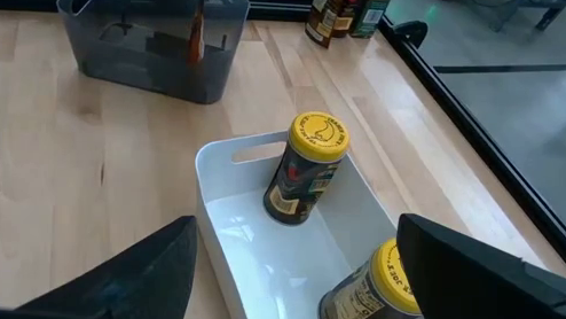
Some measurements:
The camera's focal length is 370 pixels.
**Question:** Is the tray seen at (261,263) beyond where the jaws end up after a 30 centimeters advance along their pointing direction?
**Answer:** no

